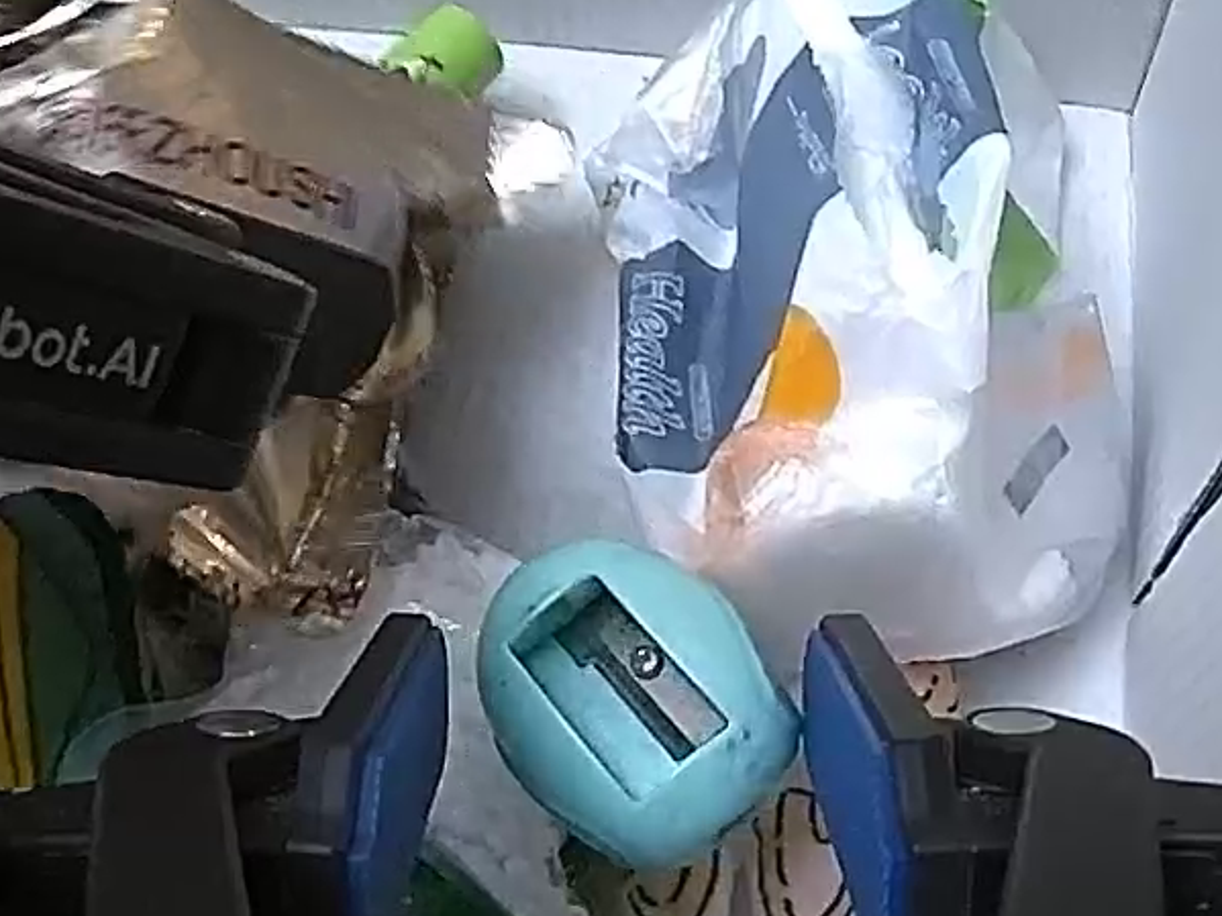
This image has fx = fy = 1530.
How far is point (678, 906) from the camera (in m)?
0.201
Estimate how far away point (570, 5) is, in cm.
28.1
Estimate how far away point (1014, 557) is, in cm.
19.4
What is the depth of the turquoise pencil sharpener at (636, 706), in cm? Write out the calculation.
True size ≈ 3.2 cm
Opposite edges: (521, 567), (733, 823)
Size in the image = √((733 − 521)² + (823 − 567)²) = 332 px
Depth = focal length × true size / size in the image = 1530 × 3.2 / 332 = 14.7 cm
